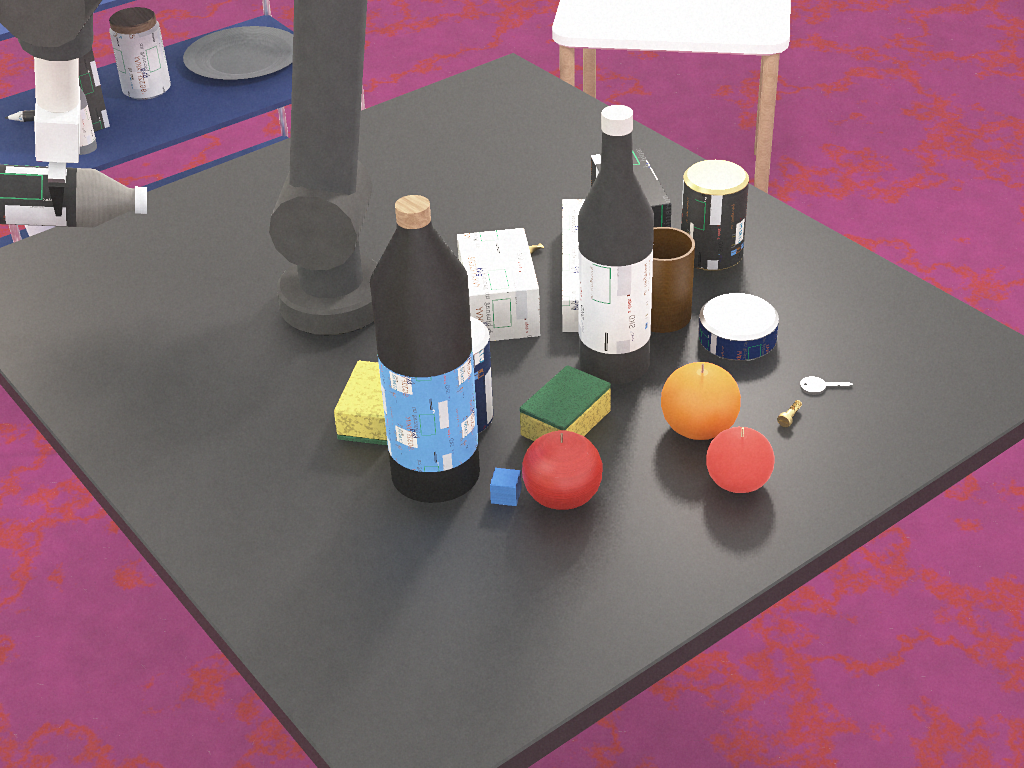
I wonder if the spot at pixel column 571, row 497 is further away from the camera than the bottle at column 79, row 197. no
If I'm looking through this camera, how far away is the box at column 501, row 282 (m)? 1.62 metres
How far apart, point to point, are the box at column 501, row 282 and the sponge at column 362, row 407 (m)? 0.23 metres
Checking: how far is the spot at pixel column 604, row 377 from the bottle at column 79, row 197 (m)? 0.60 metres
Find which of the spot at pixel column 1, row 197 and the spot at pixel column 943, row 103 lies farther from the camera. the spot at pixel column 943, row 103
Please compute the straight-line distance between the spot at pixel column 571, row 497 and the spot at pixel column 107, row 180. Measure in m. 0.65 metres
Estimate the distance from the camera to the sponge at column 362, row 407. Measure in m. 1.50 metres
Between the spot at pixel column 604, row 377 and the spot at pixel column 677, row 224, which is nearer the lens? the spot at pixel column 604, row 377
